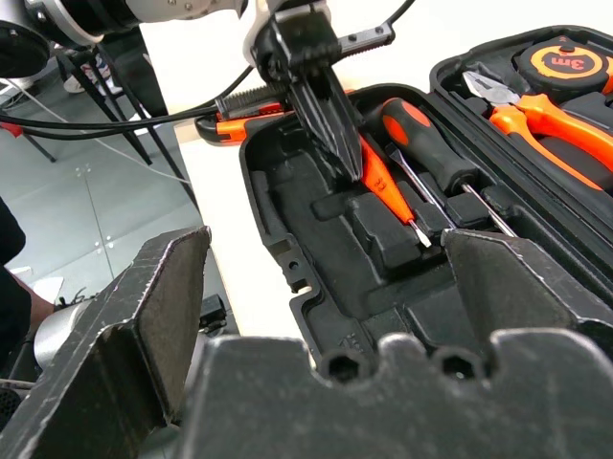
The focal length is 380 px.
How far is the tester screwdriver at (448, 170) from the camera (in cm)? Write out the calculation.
Physical size ≈ 2.0 cm
Edges: (437, 182), (461, 158)
Apparent size = √((461 − 437)² + (182 − 158)²) = 34 px
Depth = focal length × physical size / apparent size = 380 × 2.0 / 34 = 22.4 cm
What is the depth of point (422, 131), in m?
0.242
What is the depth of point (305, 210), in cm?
24.5
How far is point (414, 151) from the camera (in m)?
0.244
